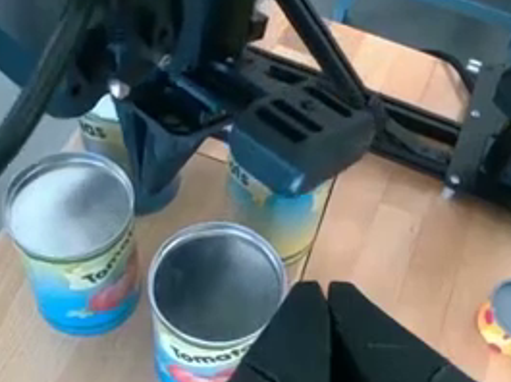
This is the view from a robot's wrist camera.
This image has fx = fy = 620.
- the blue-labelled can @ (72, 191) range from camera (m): 0.322
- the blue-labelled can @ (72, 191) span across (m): 0.056
